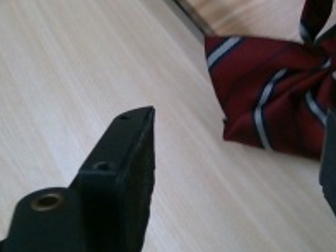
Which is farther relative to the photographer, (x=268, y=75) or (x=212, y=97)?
(x=212, y=97)

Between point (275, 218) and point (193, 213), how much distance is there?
0.152ft

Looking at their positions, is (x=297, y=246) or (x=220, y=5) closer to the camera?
(x=297, y=246)

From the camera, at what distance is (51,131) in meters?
0.257

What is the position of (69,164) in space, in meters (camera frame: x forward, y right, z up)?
(0.247, -0.063, -0.024)

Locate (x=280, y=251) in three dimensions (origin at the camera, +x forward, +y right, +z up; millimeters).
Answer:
(198, 61, -67)

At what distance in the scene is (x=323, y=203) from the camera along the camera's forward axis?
197mm

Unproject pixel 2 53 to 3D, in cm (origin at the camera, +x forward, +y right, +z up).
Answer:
(28.8, -12.3, 5.5)

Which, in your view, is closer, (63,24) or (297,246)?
(297,246)

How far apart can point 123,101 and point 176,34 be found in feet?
0.188

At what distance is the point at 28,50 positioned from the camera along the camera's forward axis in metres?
0.282

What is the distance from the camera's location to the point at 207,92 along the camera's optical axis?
0.764ft

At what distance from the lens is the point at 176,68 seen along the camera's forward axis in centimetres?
24.3

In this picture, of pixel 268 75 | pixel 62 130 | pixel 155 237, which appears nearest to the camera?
pixel 268 75

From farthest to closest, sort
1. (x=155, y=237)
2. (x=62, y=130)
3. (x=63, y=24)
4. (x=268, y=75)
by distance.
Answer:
(x=63, y=24) → (x=62, y=130) → (x=155, y=237) → (x=268, y=75)

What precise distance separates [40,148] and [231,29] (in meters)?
0.148

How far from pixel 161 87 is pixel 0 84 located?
12.3cm

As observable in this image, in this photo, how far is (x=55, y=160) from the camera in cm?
25.1

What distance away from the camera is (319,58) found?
174 millimetres

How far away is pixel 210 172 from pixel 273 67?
7.4 centimetres

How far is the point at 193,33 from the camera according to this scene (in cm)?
24.6

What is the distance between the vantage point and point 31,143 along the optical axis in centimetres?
25.9
